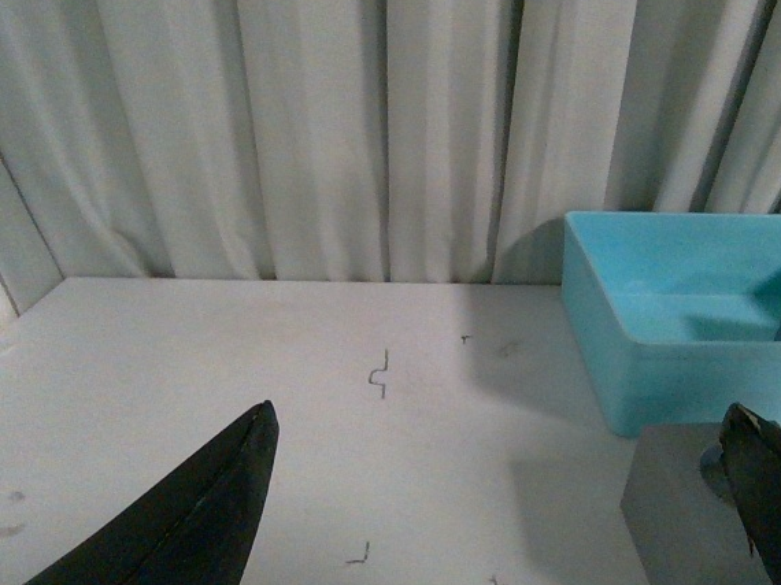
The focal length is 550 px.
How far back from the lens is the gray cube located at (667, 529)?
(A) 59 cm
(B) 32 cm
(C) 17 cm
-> (B)
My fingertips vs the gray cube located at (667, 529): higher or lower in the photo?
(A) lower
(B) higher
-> (B)
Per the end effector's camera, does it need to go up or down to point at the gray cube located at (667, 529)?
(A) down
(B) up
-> (A)
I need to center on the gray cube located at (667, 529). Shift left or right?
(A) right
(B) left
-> (A)
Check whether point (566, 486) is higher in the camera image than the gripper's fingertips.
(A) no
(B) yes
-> (A)
